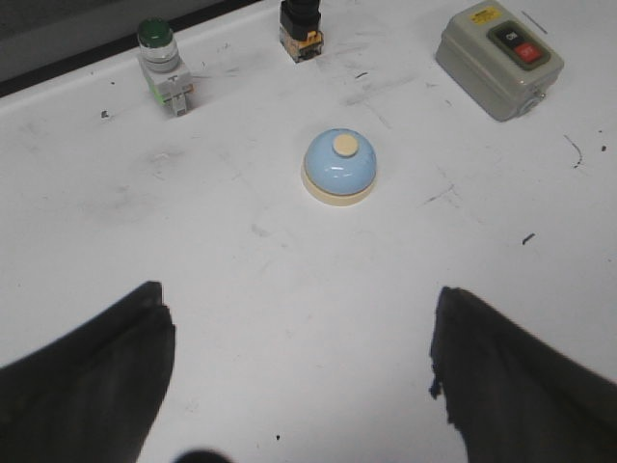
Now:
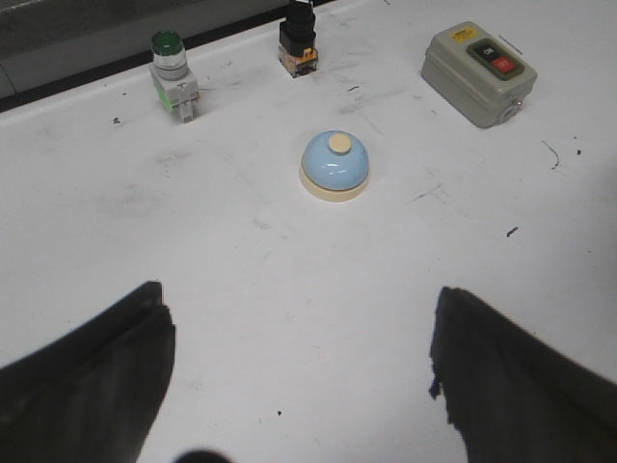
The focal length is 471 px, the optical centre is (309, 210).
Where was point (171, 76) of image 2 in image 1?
[161, 69]
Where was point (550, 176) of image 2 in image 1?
[572, 175]
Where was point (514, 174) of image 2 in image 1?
[533, 173]
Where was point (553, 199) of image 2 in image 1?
[574, 202]
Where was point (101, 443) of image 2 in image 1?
on the gripper
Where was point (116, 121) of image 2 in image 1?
[104, 114]
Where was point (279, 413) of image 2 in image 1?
[277, 437]
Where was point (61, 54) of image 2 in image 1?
[41, 41]
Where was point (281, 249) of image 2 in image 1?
[281, 259]
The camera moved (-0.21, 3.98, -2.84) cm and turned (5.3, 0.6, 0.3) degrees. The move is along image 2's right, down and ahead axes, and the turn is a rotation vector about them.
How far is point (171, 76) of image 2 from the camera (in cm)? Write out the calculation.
In image 1: (161, 69)
Lens distortion: small
Without the rotation = (161, 69) rotated by (-5.3, -0.6, -0.3) degrees = (158, 116)
Shift in y = 116 − 76 = 40 px
Pixels from centre = 116 − 210 = -94 px
Depth = (focal length × move down − pixels from centre × move ahead) / shift = (471 × 3.98 − (-94) × (-2.84)) / 40 = (1874.58 − 266.96) / 40 = 1607.62 / 40 = 40.2 cm
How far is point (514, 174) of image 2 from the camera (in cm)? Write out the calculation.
In image 1: (533, 173)
Lens distortion: small
Without the rotation = (533, 173) rotated by (-5.3, -0.6, -0.3) degrees = (526, 216)
Shift in y = 216 − 174 = 42 px
Pixels from centre = 216 − 210 = 6 px
Depth = (focal length × move down − pixels from centre × move ahead) / shift = (471 × 3.98 − 6 × (-2.84)) / 42 = (1874.58 − (-17.04)) / 42 = 1891.62 / 42 = 45.0 cm
